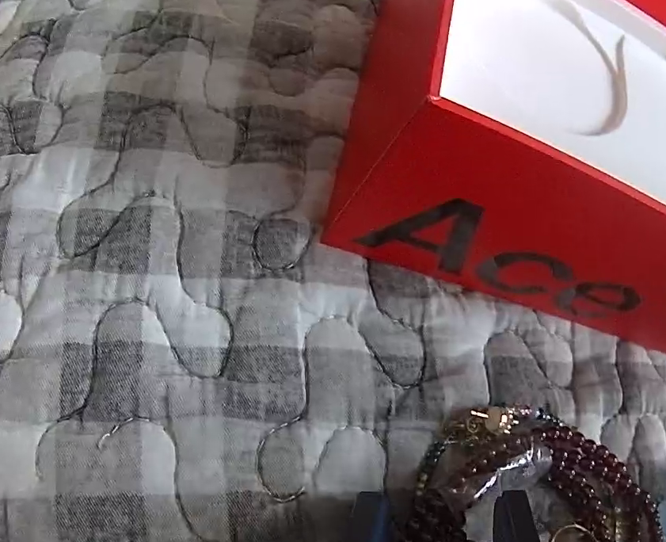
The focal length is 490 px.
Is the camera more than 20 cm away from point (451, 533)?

No.

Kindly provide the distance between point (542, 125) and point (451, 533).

9.6 cm.

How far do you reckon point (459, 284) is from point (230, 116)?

7.2 cm.

